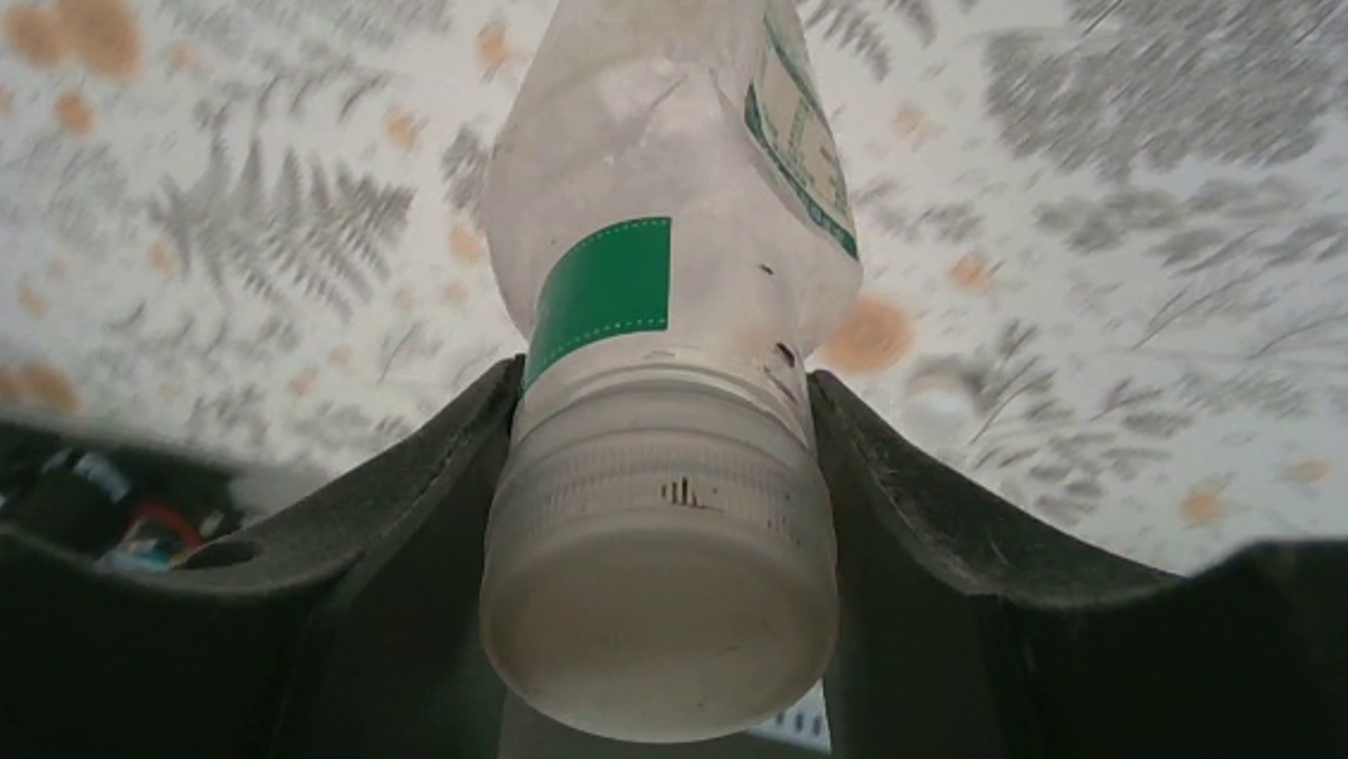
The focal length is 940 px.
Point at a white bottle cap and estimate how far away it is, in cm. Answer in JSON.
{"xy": [657, 600], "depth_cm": 9.6}
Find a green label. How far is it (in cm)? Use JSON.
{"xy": [609, 285], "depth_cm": 12.8}
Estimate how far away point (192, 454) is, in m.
0.56
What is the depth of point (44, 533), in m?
0.54
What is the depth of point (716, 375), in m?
0.11
